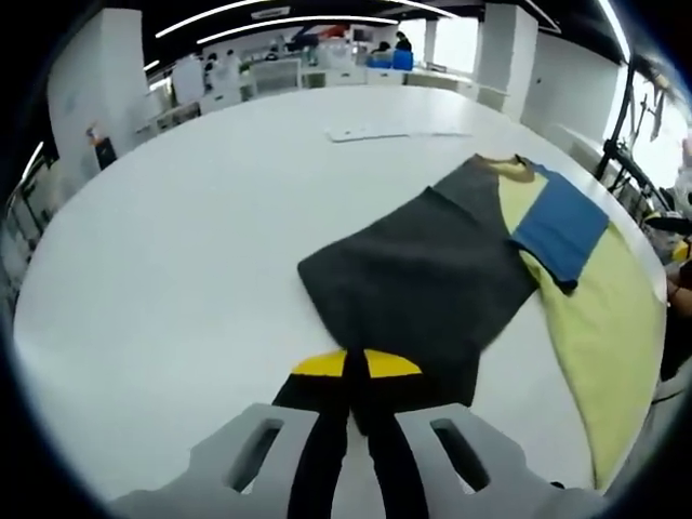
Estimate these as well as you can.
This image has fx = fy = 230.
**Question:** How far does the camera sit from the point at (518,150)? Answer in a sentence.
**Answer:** The point at (518,150) appears at a camera distance of 35.7 cm.

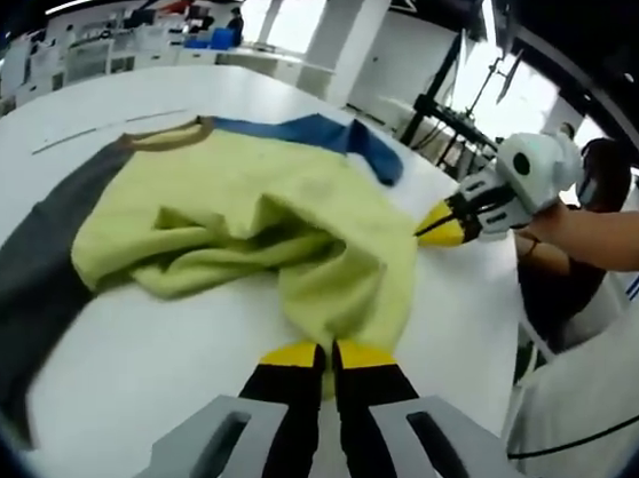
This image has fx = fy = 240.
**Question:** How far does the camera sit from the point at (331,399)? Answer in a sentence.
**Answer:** The point at (331,399) appears at a camera distance of 11.2 cm.

